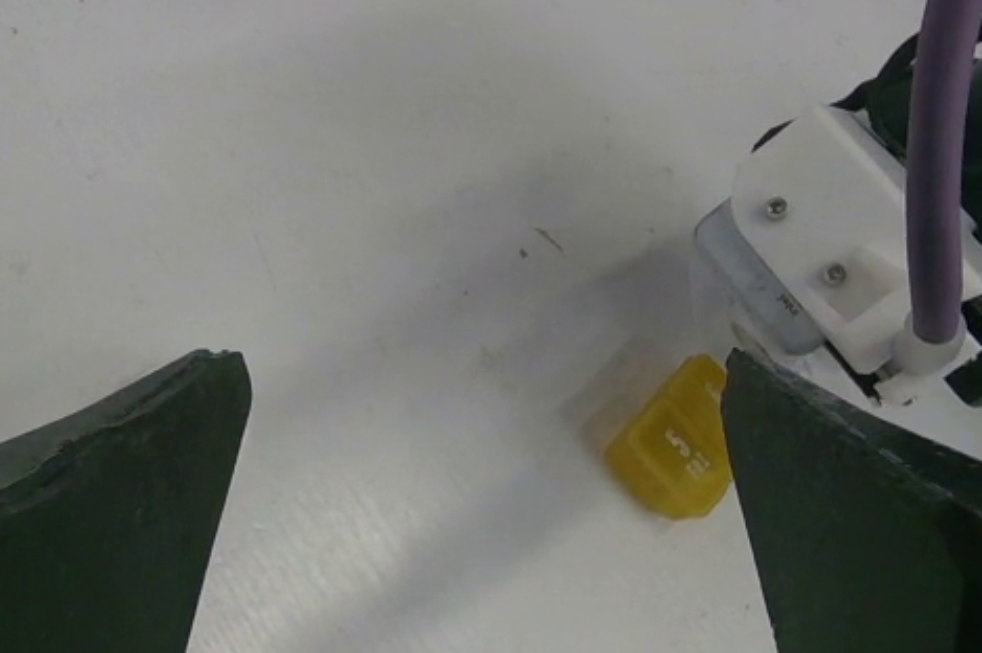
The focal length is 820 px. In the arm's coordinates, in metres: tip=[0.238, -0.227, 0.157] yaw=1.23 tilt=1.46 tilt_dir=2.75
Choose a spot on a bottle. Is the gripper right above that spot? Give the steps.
Bottle: at (671, 455)
Where the gripper would land: (305, 544)
Error right in the picture ≈ 0.123 m
Error up in the picture ≈ 0.039 m
Picture right, in the arm's axes = (cos(yaw), sin(yaw)) = (cos(1.23), sin(1.23)) = (0.334, 0.942)
Picture up, in the arm's axes = (-sin(yaw), cos(yaw)) = (-0.942, 0.334)
Move = error right × picture right + error up × picture up = 0.123 × (0.334, 0.942) + 0.039 × (-0.942, 0.334) = (0.004, 0.129) m
Target = tip + move = (0.238, -0.227) + (0.004, 0.129) = (0.242, -0.098) m
Distance to move = √(0.004² + 0.129²) = 0.129 m
Lined up (within 0.02 m)? 0.129 ≥ 0.02, so no
